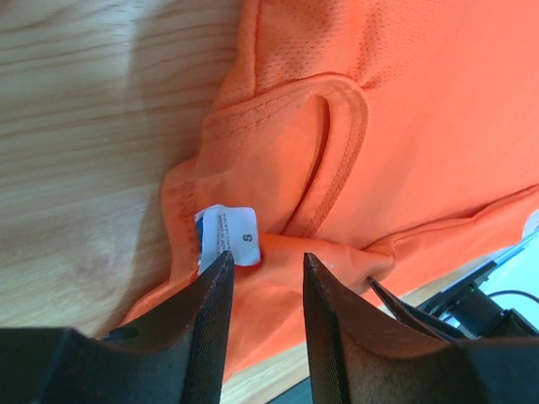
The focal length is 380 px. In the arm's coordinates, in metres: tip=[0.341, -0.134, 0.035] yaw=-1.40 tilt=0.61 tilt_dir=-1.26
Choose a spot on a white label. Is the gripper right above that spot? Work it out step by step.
White label: pixel (228, 228)
Where the gripper would land: (252, 246)
Gap right in the image ≈ -0.007 m
Gap up in the image ≈ 0.010 m
Image right, in the arm's axes = (cos(yaw), sin(yaw)) = (cos(-1.40), sin(-1.40)) = (0.170, -0.985)
Image up, in the arm's axes = (-sin(yaw), cos(yaw)) = (0.985, 0.170)
Move = gap right × image right + gap up × image up = -0.007 × (0.170, -0.985) + 0.010 × (0.985, 0.170) = (0.009, 0.009) m
Goal = tip + move = (0.341, -0.134) + (0.009, 0.009) = (0.350, -0.125) m
Length of the move = √(0.009² + 0.009²) = 0.013 m
Lined up (within 0.02 m)? 0.013 < 0.02, so yes
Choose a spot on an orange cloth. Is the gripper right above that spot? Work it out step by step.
Orange cloth: pixel (391, 123)
Where the gripper would land: (252, 246)
Gap right in the image ≈ 0.085 m
Gap up in the image ≈ 0.023 m
Image right, in the arm's axes = (cos(yaw), sin(yaw)) = (cos(-1.40), sin(-1.40)) = (0.170, -0.985)
Image up, in the arm's axes = (-sin(yaw), cos(yaw)) = (0.985, 0.170)
Move = gap right × image right + gap up × image up = 0.085 × (0.170, -0.985) + 0.023 × (0.985, 0.170) = (0.037, -0.080) m
Goal = tip + move = (0.341, -0.134) + (0.037, -0.080) = (0.378, -0.214) m
Length of the move = √(0.037² + (-0.080)²) = 0.088 m
Lined up (within 0.02 m)? 0.088 ≥ 0.02, so no
